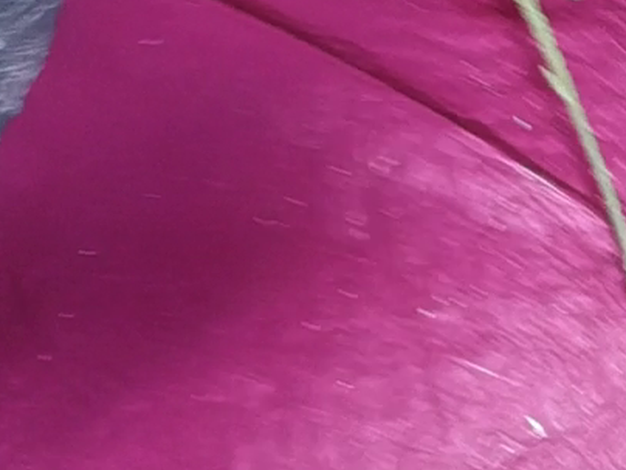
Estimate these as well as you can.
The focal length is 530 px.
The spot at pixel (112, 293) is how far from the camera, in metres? 0.196 m
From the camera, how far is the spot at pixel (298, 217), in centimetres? 20.2 cm
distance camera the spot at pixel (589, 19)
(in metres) 0.215 m
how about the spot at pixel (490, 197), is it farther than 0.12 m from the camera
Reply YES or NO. YES
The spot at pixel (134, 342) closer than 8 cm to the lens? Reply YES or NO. NO
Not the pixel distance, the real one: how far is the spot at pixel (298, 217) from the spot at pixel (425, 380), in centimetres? 8.0 cm
